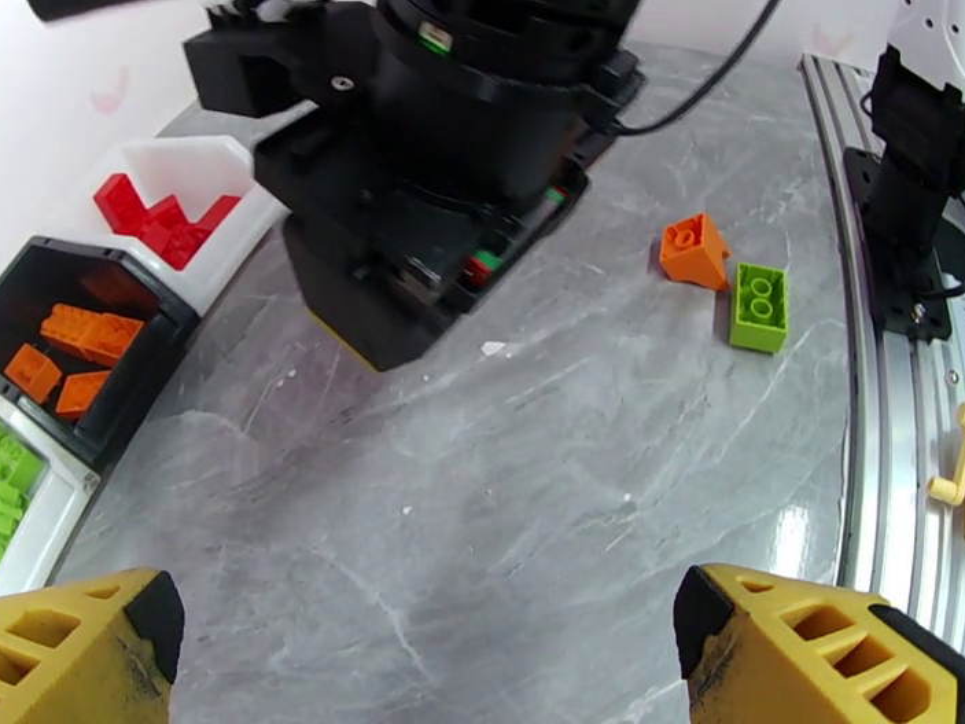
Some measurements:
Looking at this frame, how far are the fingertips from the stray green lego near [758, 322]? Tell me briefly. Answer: The gap is 26.3 centimetres.
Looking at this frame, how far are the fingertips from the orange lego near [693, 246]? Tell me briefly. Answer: The gap is 28.3 centimetres.
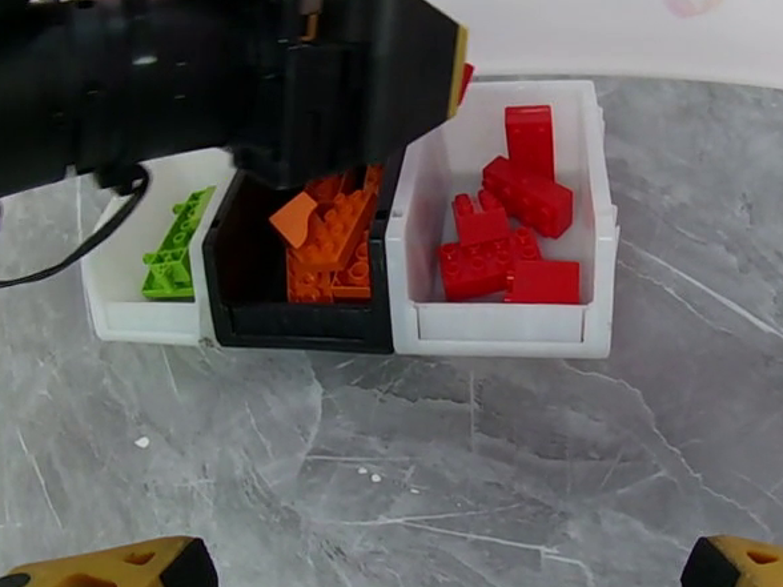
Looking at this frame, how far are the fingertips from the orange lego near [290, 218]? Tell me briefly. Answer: The gap is 30.9 centimetres.
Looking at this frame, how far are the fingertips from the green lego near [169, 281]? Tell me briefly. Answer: The gap is 35.9 centimetres.
